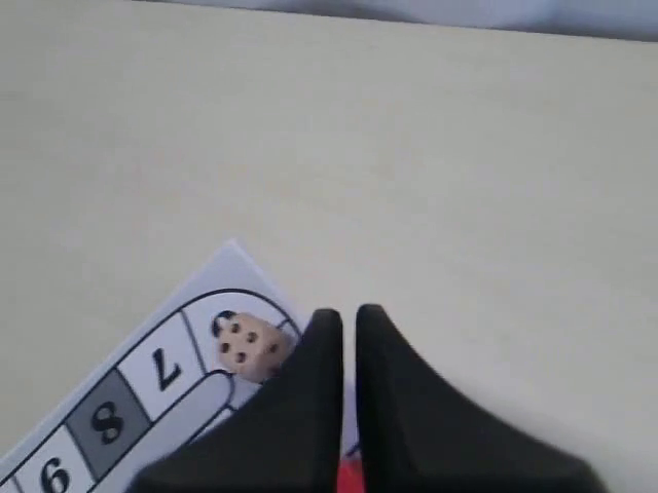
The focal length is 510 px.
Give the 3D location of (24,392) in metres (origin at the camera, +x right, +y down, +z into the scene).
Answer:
(-0.199, 0.109, 0.335)

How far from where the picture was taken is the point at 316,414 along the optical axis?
0.232 ft

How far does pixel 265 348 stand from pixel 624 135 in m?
0.221

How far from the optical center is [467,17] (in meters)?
0.331

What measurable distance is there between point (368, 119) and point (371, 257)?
0.095 meters

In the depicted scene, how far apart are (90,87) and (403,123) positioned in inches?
10.86

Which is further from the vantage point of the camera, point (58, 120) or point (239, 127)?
point (58, 120)

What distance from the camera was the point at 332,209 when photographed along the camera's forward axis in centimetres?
31.4

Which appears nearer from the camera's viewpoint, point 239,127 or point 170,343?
point 170,343

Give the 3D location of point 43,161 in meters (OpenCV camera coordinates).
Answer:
(-0.230, -0.052, 0.414)

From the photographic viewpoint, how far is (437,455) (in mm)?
57

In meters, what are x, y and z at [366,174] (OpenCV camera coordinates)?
(0.024, -0.033, 0.315)

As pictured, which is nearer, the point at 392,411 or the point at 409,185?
the point at 392,411

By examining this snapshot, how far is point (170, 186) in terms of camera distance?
363 mm

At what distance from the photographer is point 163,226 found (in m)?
0.351

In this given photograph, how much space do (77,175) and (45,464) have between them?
0.205 metres

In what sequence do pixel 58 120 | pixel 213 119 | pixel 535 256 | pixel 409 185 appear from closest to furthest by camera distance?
pixel 535 256
pixel 409 185
pixel 213 119
pixel 58 120

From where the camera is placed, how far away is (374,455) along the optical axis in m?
0.087

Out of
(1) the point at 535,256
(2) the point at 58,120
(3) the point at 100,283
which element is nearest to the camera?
(1) the point at 535,256

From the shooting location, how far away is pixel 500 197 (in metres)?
0.282

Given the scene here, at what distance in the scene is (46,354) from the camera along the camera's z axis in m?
0.340

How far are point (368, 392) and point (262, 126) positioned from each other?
0.288 m

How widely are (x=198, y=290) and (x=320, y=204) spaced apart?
9.4 centimetres
